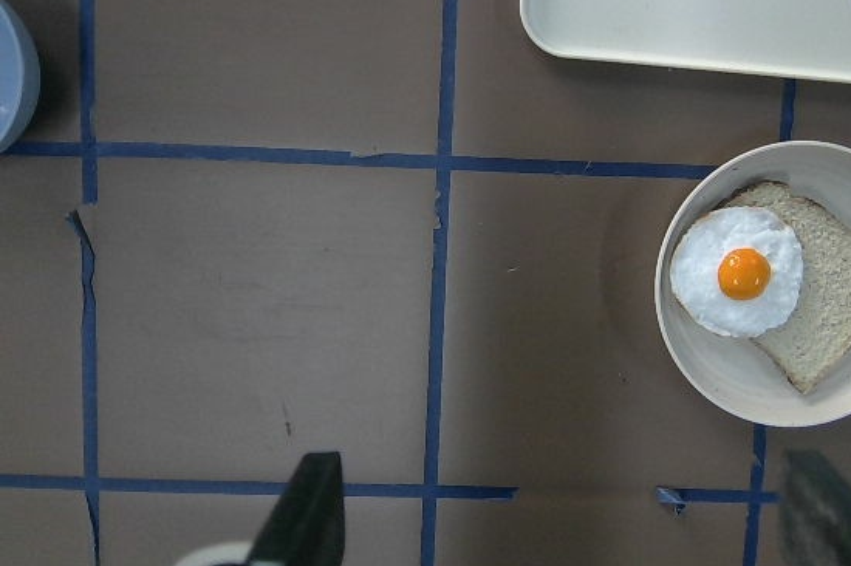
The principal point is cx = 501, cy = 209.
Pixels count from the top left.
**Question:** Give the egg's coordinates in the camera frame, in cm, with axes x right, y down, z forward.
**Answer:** [15.8, 3.7, 48.2]

